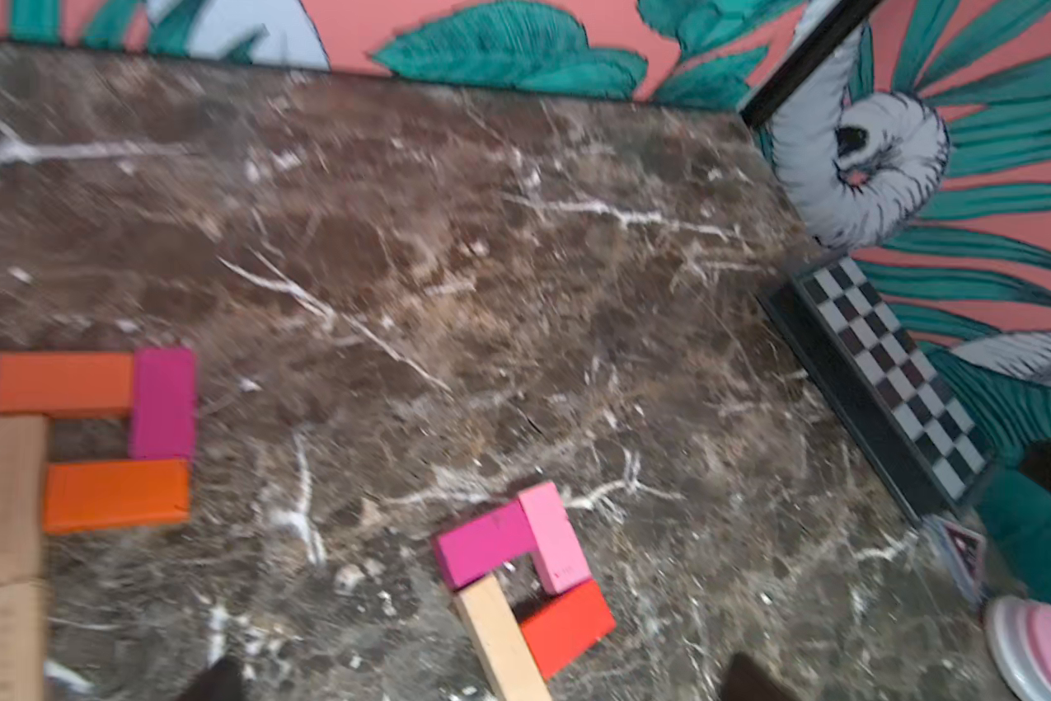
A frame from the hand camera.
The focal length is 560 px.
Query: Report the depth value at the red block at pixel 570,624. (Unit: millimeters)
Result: Around 334 mm.
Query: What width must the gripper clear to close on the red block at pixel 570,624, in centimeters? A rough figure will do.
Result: 3 cm or so.
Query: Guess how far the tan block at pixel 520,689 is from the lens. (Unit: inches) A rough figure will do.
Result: 12 in or so.
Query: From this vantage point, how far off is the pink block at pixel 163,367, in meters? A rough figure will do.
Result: 0.31 m from the camera.
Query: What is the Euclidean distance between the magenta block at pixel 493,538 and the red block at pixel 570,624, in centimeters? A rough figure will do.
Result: It's about 7 cm.
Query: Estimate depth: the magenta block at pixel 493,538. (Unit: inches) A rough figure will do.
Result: It's 13 in away.
